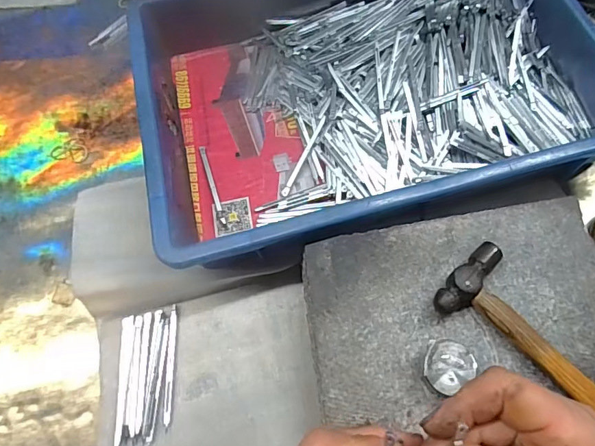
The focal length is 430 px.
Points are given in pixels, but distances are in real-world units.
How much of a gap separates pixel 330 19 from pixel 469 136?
20.5cm

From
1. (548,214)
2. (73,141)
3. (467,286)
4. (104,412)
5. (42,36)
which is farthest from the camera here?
(42,36)

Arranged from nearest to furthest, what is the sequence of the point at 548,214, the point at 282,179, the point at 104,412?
the point at 548,214 → the point at 104,412 → the point at 282,179

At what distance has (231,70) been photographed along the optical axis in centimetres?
48.5

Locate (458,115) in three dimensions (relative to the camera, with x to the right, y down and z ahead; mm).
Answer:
(156, -103, 396)

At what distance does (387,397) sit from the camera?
0.993 ft

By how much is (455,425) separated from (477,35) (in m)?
0.38

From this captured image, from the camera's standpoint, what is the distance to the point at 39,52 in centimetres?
52.3

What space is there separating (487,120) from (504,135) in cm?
2.3

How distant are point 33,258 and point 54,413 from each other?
13.6cm

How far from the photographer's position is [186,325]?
0.39m

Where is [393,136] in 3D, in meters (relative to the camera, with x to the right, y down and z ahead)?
(0.092, -0.082, 0.397)

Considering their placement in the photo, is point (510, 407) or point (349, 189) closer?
point (510, 407)

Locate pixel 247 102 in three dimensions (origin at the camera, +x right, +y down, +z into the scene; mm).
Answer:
(-52, -130, 467)

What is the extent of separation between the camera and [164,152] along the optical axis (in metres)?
0.38

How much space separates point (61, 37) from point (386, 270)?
0.48 metres

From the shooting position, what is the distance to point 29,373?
38.9cm

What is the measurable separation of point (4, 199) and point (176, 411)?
0.27 meters

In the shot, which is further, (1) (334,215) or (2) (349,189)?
(2) (349,189)

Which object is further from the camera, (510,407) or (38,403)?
(38,403)

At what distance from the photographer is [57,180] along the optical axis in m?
0.46

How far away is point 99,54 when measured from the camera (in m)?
0.52

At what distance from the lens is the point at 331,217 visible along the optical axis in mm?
338
